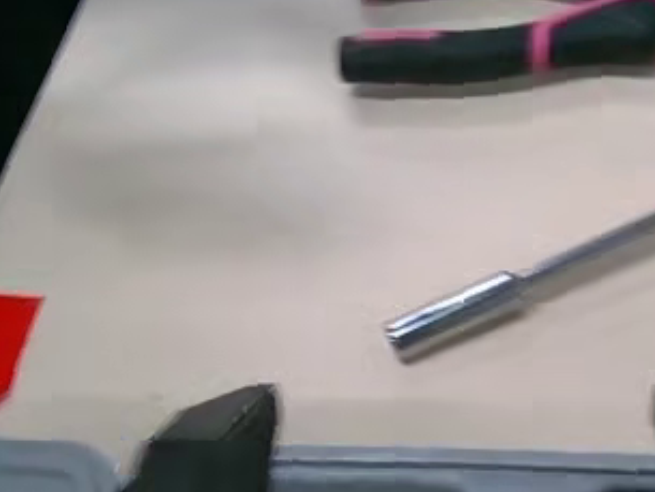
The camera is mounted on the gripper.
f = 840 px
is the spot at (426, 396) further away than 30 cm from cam No.
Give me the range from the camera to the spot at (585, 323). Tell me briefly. I'd say 18.4 cm.
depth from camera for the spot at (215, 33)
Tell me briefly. Estimated at 28.5 cm.
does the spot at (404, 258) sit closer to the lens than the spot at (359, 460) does No.
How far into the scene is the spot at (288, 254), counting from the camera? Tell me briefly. Around 21.7 cm.
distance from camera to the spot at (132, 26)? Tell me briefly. Depth: 29.8 cm.
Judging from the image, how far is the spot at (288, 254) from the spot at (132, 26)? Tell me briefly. Just about 12.4 cm.
